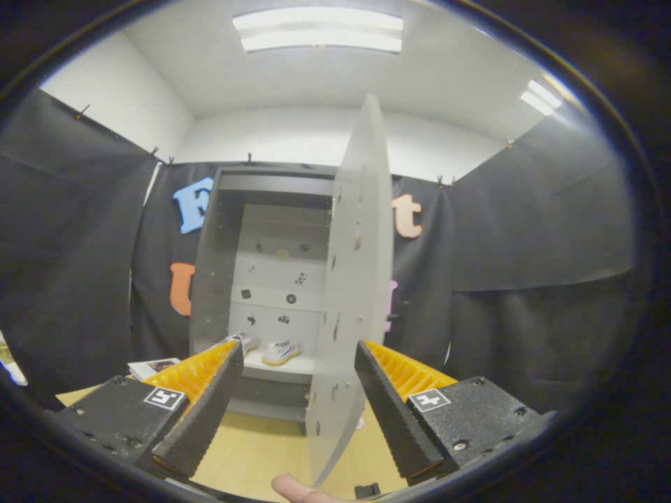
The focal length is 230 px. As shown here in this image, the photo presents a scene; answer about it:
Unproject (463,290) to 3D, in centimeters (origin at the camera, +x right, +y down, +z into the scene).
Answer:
(62.6, 20.2, 97.5)

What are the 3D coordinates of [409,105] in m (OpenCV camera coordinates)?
(0.821, -1.669, 1.771)

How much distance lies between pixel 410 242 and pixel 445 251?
204 mm

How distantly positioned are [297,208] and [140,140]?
162.0cm

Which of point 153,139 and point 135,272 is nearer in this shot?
point 135,272

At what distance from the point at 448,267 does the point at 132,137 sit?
2.382m

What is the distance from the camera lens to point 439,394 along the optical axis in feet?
0.237

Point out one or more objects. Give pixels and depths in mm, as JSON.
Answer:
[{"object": "cabinet", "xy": [214, 258], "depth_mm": 621}]

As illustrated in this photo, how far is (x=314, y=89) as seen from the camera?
1663mm

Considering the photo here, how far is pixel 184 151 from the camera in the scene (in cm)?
159.2

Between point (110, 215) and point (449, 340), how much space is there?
190.1 cm

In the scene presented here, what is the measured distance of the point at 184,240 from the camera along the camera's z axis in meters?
0.986

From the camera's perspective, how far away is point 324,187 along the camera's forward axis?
2.028ft

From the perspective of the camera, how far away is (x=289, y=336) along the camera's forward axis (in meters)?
0.783

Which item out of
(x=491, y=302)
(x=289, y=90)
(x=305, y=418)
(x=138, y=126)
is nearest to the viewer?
(x=305, y=418)

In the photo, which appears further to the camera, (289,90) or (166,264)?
(289,90)

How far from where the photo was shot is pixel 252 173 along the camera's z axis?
608 millimetres

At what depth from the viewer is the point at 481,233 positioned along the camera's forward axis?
0.917 metres
